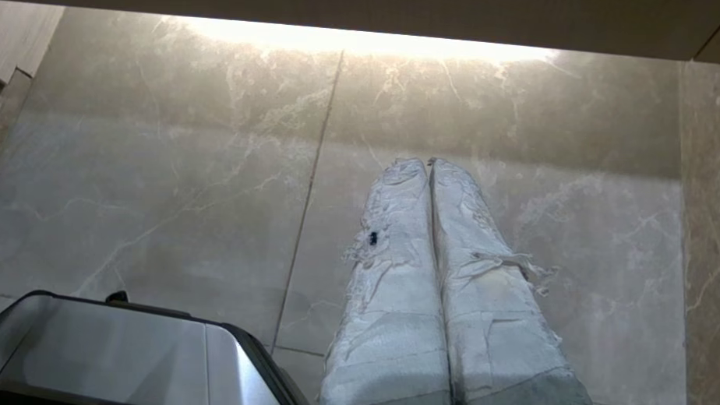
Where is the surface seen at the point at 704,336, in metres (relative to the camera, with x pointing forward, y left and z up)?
(0.619, -0.444, -0.173)

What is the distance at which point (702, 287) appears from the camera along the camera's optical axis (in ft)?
2.099

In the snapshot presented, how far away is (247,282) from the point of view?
777mm

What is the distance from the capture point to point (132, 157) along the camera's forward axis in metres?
0.884

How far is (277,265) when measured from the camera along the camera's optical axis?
780 mm

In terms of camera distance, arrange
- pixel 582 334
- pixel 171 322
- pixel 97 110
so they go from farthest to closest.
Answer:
pixel 97 110 > pixel 582 334 > pixel 171 322

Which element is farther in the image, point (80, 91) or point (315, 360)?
point (80, 91)

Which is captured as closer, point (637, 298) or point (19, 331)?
point (19, 331)

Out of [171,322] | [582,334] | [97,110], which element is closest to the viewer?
[171,322]

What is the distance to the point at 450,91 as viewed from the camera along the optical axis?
853mm

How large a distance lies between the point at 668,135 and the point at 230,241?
0.720m

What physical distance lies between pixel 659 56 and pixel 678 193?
25.3 centimetres

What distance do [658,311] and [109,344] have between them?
0.694m

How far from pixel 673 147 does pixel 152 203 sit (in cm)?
85.0

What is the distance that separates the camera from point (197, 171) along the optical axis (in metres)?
0.858

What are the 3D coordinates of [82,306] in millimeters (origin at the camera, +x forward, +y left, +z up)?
(529, 286, -108)

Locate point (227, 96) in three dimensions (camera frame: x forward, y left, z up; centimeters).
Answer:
(90.5, 23.3, 18.8)

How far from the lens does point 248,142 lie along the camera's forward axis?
86.5 cm

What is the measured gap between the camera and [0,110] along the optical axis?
0.920m

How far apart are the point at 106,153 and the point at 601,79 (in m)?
0.863

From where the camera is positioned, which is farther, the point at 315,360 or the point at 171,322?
the point at 315,360

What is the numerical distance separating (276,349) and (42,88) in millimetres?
678

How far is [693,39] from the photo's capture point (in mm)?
555
